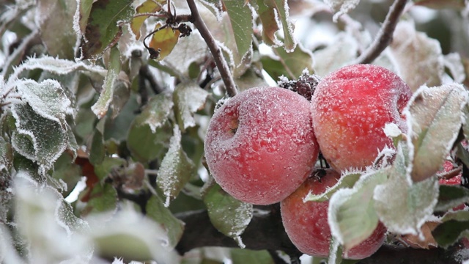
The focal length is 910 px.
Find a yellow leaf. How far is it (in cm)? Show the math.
Pixel: (164, 40)
Opposite edges: (157, 59), (169, 27)
Apparent size = sqrt((169 - 157)^2 + (59 - 27)^2) = 34 px
Actual size ≈ 2.4 cm
Distance = focal length * actual size / apparent size = 910 * 2.4 / 34 = 64.2 cm
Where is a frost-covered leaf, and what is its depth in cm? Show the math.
Pixel: (434, 125)
Opposite edges: (418, 180), (445, 84)
Apparent size = sqrt((445 - 418)^2 + (180 - 84)^2) = 100 px
Actual size ≈ 5.6 cm
Distance = focal length * actual size / apparent size = 910 * 5.6 / 100 = 51.0 cm
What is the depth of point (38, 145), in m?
0.603
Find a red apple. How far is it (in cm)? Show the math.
Pixel: (261, 144)
Opposite edges: (235, 197), (288, 90)
Apparent size = sqrt((288 - 235)^2 + (197 - 90)^2) = 119 px
Actual size ≈ 7.6 cm
Distance = focal length * actual size / apparent size = 910 * 7.6 / 119 = 58.1 cm
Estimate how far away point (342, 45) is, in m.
0.863
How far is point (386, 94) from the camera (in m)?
0.568
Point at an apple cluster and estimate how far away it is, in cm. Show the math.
Pixel: (294, 142)
Opposite edges: (225, 189), (410, 89)
Apparent size = sqrt((410 - 225)^2 + (189 - 89)^2) = 210 px
Actual size ≈ 13.4 cm
Distance = focal length * actual size / apparent size = 910 * 13.4 / 210 = 58.1 cm
